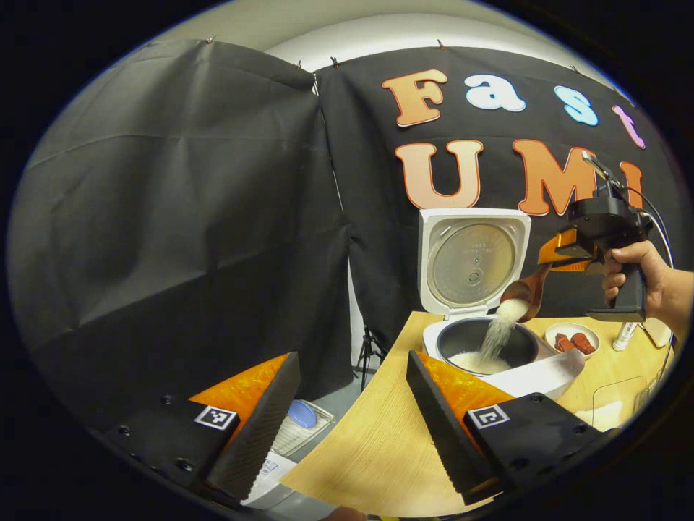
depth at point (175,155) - 15 inches.
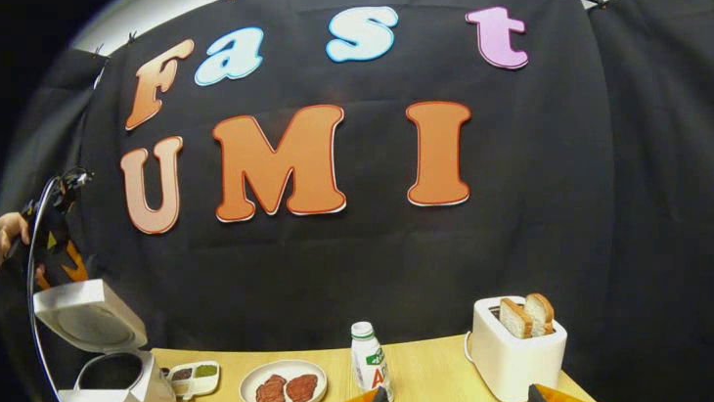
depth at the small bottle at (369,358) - 18 inches.
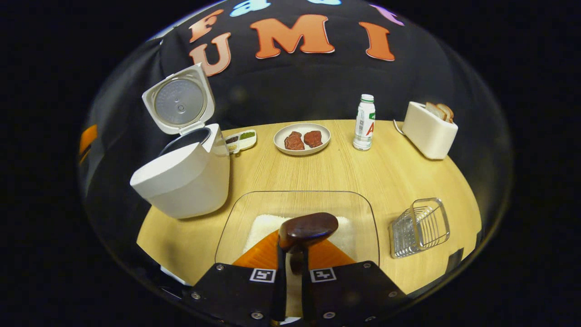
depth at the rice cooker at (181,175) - 8 inches.
